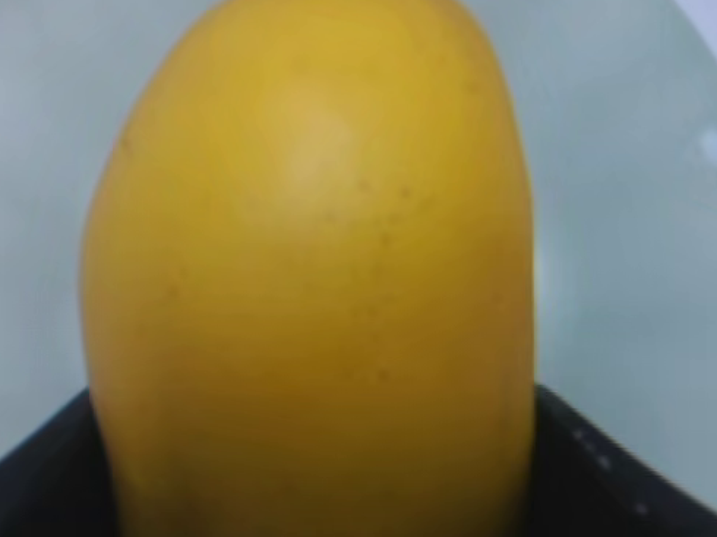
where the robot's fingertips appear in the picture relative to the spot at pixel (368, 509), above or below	above
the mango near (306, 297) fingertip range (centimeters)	4.6
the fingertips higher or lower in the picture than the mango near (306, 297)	lower
